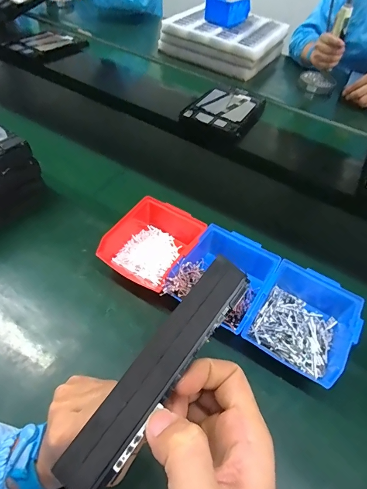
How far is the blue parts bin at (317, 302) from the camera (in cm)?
45.4
